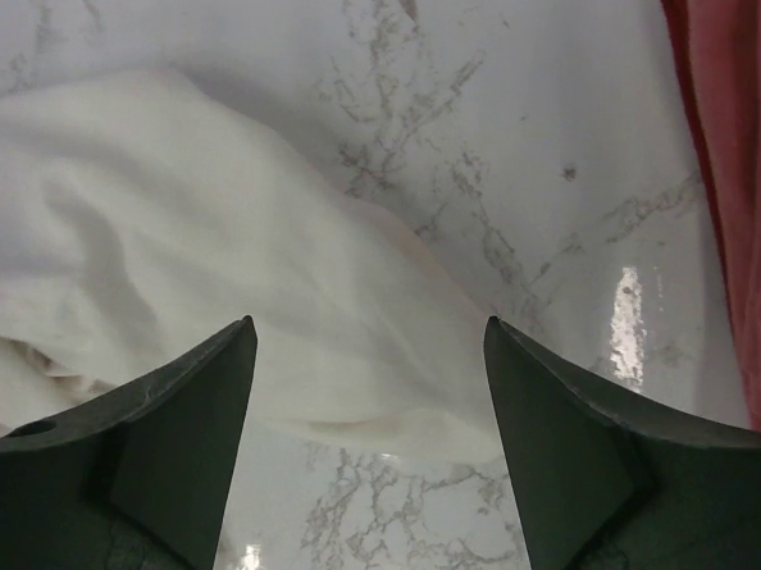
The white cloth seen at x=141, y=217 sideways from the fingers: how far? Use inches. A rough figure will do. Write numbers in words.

left by four inches

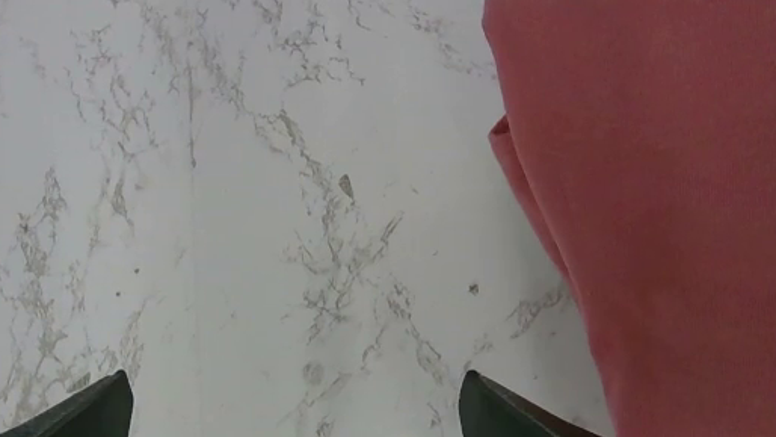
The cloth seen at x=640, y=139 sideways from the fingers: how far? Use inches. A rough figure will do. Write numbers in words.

right by four inches

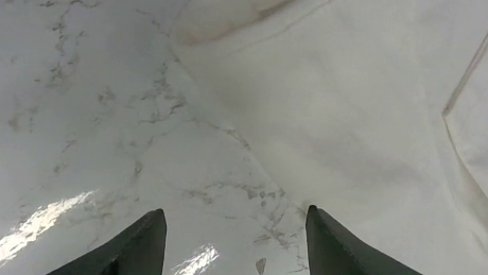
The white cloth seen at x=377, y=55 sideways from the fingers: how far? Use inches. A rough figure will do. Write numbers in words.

right by three inches

